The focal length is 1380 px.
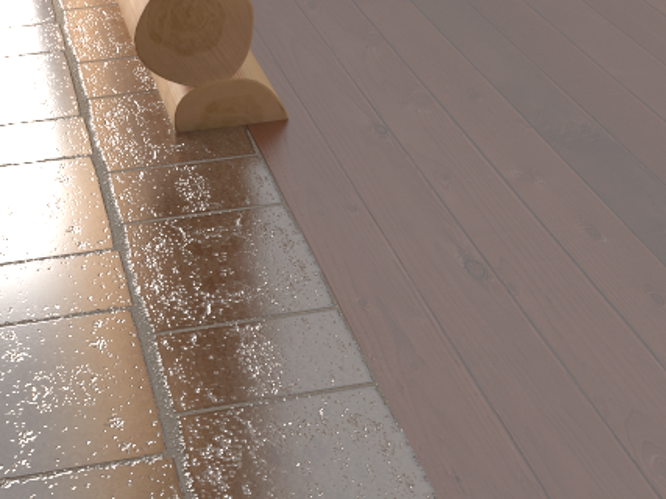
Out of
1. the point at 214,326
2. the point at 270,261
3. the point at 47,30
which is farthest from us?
the point at 47,30

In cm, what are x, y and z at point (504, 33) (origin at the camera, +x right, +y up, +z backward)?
(56, 71, -453)

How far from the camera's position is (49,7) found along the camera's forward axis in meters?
4.82

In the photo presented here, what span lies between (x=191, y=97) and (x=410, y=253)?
3.03ft

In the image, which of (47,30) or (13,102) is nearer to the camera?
(13,102)

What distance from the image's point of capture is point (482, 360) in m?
2.88

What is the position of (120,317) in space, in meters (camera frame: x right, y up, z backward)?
(-0.47, -0.15, -3.03)

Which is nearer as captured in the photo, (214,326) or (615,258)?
(214,326)

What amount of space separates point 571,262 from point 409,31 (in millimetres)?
1555

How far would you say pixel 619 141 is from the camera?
12.5 ft

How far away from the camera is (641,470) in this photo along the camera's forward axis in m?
2.57

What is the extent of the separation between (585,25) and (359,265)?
1.75 metres

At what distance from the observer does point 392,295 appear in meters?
3.11

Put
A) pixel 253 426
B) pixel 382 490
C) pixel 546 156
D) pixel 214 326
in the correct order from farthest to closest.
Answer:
pixel 546 156 → pixel 214 326 → pixel 253 426 → pixel 382 490

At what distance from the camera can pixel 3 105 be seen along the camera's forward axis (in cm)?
407

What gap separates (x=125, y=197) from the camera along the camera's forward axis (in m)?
3.54

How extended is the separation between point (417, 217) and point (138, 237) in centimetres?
69

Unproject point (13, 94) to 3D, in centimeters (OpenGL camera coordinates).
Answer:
(-97, 47, -414)

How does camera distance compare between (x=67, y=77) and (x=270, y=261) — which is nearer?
(x=270, y=261)

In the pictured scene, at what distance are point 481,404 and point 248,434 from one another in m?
0.46

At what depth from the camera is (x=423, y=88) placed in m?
4.14

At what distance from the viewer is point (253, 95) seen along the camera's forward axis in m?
3.89

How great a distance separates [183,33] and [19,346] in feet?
3.84
